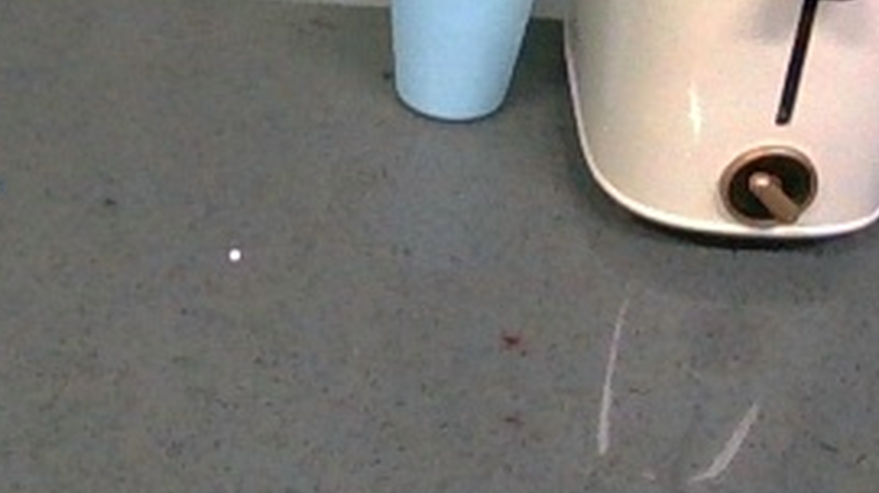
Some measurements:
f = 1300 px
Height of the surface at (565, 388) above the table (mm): 0
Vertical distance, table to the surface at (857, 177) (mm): 43
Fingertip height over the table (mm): 274
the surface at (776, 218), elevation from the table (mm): 26
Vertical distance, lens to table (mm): 345
